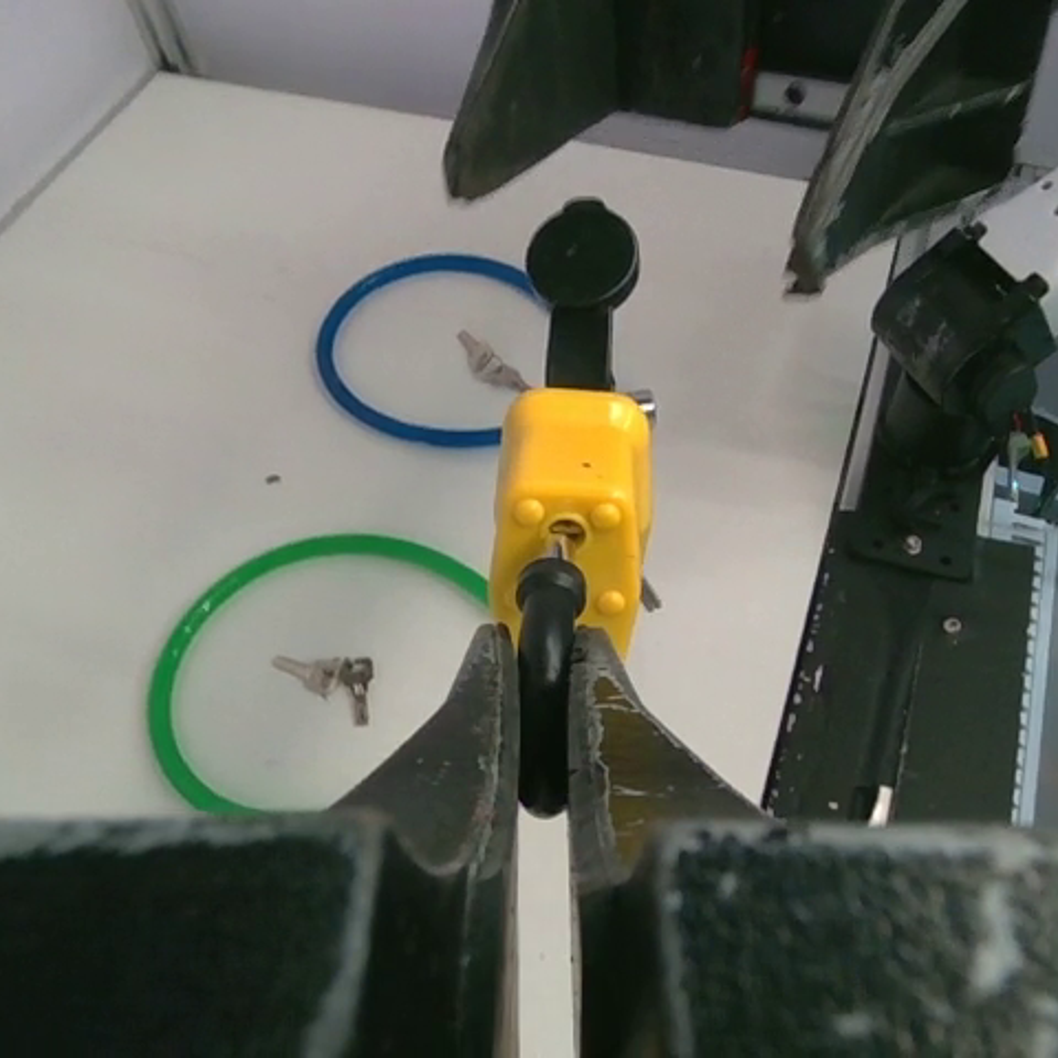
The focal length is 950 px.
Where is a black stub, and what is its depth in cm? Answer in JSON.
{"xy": [585, 247], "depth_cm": 18.2}
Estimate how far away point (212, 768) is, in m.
0.520
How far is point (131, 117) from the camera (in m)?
0.866
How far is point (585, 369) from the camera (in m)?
0.181
